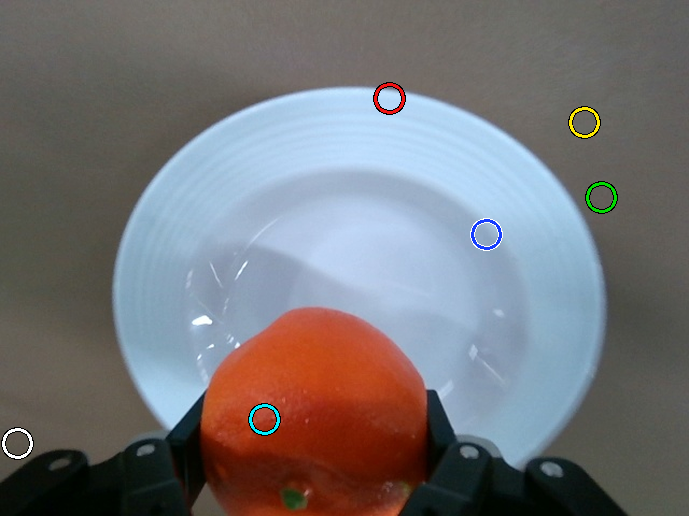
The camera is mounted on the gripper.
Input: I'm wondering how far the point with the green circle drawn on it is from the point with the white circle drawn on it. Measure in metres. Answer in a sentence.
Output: My estimate is 0.354 m.
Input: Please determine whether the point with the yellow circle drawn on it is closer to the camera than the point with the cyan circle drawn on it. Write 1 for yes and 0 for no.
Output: 0
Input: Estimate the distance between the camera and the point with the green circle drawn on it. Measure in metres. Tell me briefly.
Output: About 0.181 m from the camera.
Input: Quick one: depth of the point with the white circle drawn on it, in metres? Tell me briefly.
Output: Estimated at 0.257 m.
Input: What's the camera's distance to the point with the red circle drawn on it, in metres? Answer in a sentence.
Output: I'd say 0.163 m.
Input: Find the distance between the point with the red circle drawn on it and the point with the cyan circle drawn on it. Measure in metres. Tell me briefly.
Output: approx 0.125 m
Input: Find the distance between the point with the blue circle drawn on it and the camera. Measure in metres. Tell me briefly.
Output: Around 0.178 m.
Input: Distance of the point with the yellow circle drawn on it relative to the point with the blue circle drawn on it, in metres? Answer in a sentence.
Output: I'd say 0.060 m.
